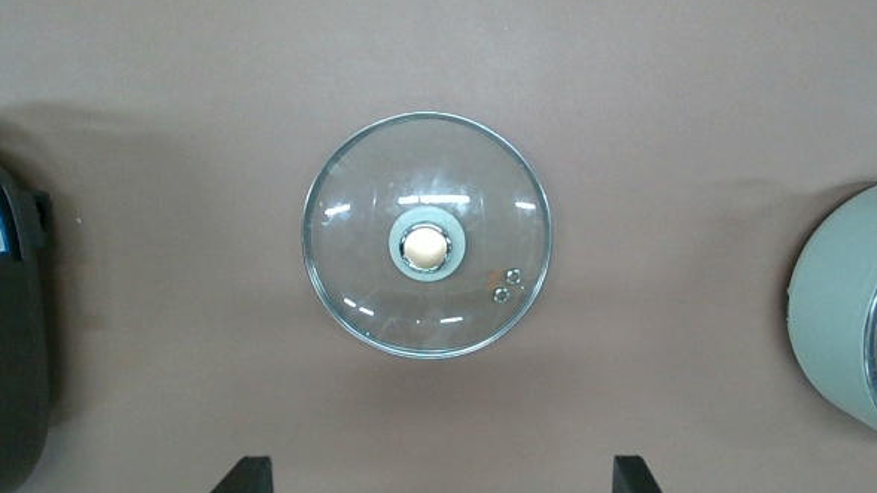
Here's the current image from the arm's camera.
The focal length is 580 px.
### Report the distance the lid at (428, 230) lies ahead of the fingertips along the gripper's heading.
To be level with the lid at (428, 230), the gripper must still advance 0.358m.

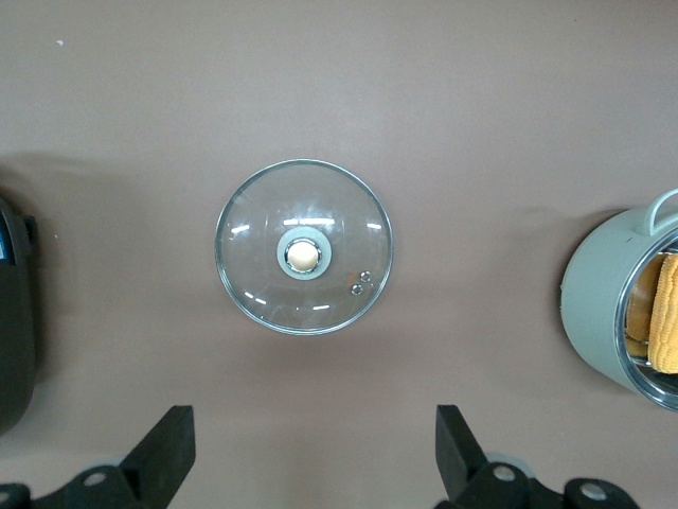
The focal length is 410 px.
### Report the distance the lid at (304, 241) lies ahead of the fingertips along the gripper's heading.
To be level with the lid at (304, 241), the gripper must still advance 0.362m.

